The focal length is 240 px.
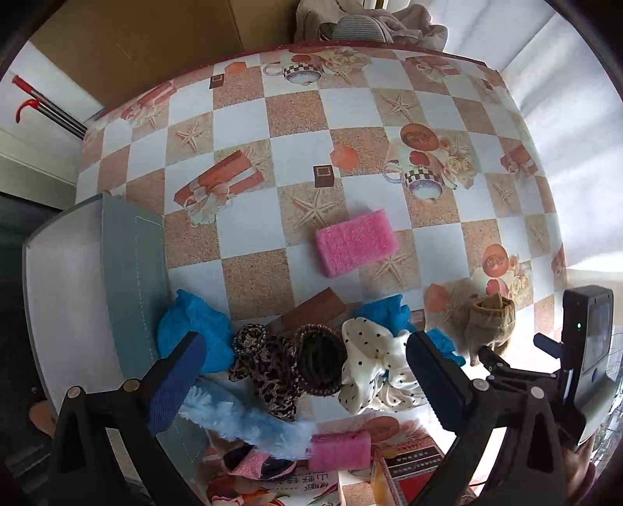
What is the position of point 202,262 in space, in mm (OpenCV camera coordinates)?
(-106, -3, 231)

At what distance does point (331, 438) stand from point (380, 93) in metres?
0.417

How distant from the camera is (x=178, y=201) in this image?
23.5 cm

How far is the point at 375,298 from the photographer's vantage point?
227 mm

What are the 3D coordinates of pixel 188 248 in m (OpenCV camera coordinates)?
(-0.124, -0.018, 0.232)

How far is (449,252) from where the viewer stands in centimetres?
22.9

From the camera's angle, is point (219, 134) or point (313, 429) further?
point (219, 134)

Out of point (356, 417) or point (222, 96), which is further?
point (222, 96)

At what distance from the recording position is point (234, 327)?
0.227 m

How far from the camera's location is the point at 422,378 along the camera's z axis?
0.081 metres

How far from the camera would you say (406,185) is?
0.767 feet

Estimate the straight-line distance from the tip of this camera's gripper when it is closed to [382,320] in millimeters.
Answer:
97

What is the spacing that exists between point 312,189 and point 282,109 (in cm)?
11.3

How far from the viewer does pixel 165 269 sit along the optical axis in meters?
0.229

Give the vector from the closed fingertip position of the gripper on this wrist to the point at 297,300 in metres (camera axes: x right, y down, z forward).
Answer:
(-0.008, -0.001, 0.098)

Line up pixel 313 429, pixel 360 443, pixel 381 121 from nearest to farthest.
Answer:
1. pixel 360 443
2. pixel 313 429
3. pixel 381 121

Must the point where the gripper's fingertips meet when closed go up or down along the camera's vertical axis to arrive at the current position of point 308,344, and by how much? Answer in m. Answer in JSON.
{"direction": "down", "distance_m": 0.029}

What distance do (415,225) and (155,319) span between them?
283 mm

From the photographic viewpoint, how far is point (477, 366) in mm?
220

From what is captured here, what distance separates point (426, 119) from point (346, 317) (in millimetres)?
266

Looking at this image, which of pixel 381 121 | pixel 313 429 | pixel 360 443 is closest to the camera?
pixel 360 443

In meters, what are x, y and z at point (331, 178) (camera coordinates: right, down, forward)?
(0.027, -0.090, 0.235)

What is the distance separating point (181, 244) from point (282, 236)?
111mm

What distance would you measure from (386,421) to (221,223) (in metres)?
0.284

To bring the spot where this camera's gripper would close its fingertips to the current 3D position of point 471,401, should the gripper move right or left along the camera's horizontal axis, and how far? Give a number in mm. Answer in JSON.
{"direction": "right", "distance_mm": 51}

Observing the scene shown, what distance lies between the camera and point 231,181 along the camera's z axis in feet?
0.774
